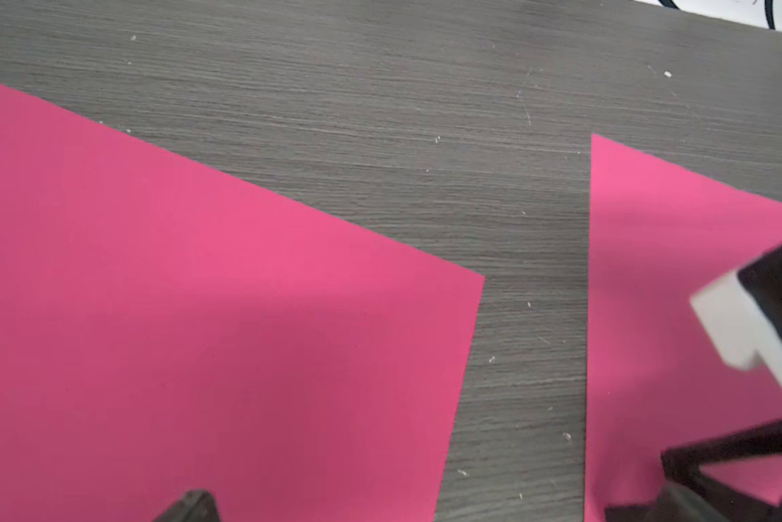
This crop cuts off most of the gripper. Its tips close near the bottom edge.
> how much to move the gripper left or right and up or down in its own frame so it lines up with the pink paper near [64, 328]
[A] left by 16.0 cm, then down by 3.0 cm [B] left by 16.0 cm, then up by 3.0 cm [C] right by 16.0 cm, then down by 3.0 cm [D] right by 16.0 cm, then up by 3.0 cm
A
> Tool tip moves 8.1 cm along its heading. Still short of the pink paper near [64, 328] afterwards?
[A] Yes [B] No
A
